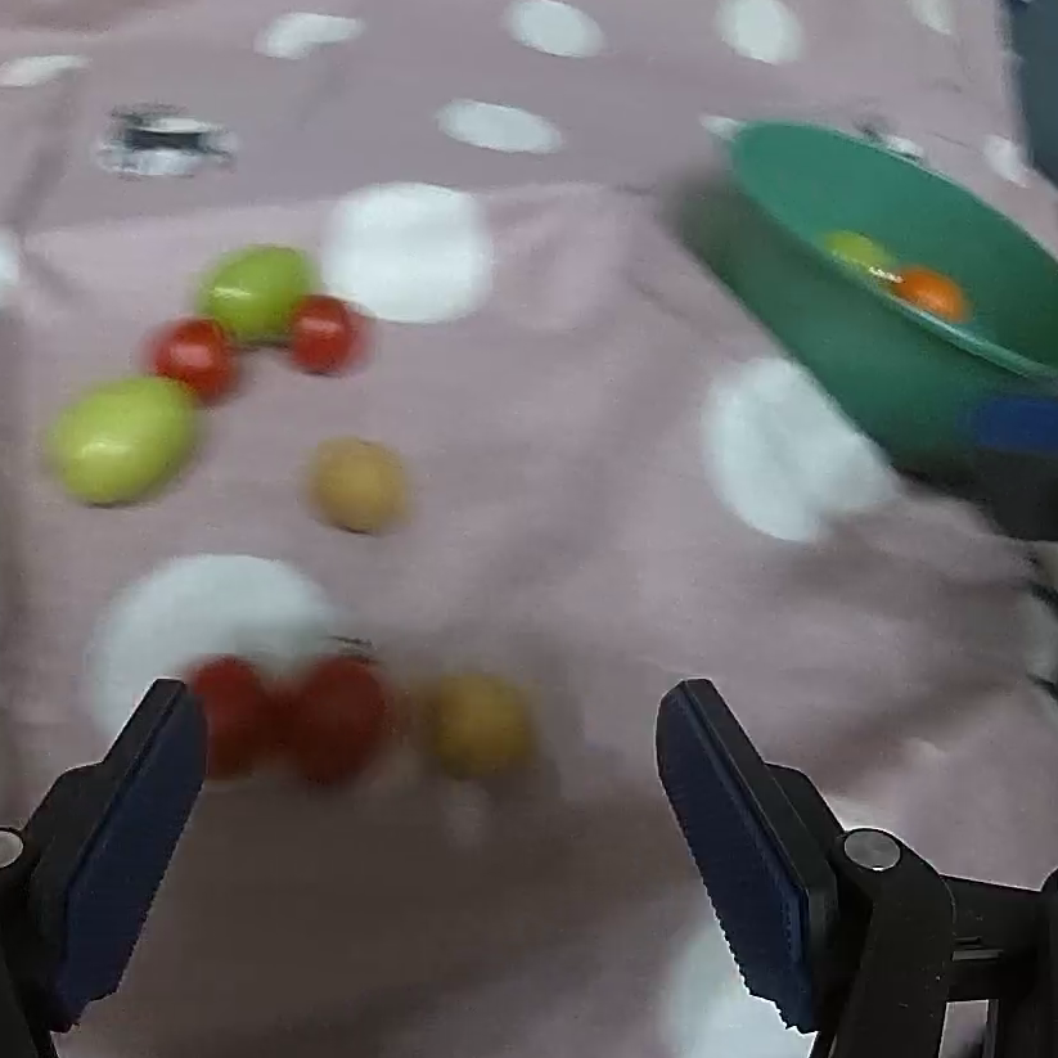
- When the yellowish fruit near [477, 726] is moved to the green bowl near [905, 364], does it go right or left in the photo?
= right
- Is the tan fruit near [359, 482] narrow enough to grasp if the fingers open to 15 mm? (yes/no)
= No.
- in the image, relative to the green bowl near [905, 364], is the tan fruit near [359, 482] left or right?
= left
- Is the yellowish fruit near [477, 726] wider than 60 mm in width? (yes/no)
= No.
